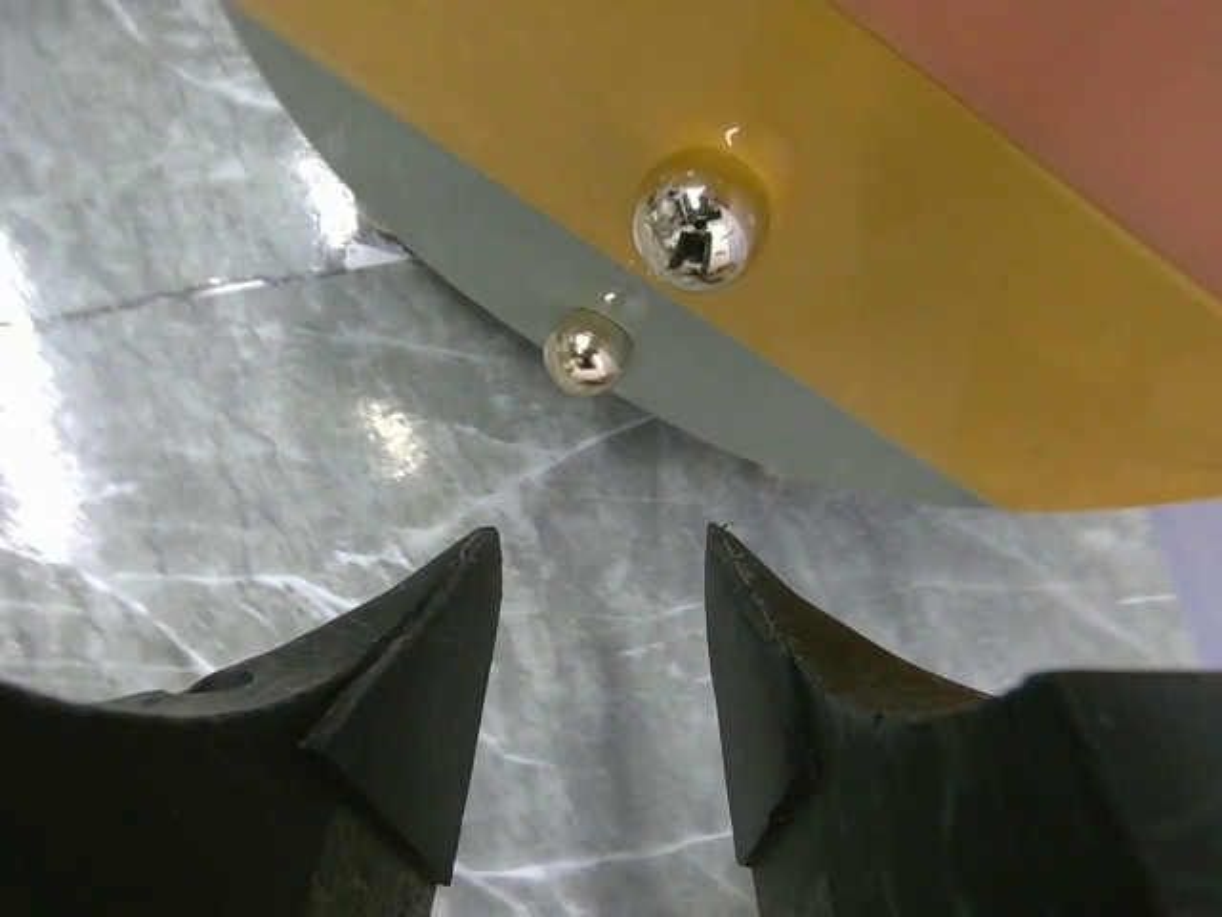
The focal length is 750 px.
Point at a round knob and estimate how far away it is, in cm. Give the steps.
Location: (701, 205)
Edge pixels: (668, 284), (731, 157)
Size in pixels = √((731 - 668)² + (284 - 157)²) = 142 px
Real size ≈ 2.1 cm
Depth = focal length × real size / size in pixels = 750 × 2.1 / 142 = 11.1 cm
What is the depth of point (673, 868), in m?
0.241
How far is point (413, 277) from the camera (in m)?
0.248
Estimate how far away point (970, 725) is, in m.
0.040
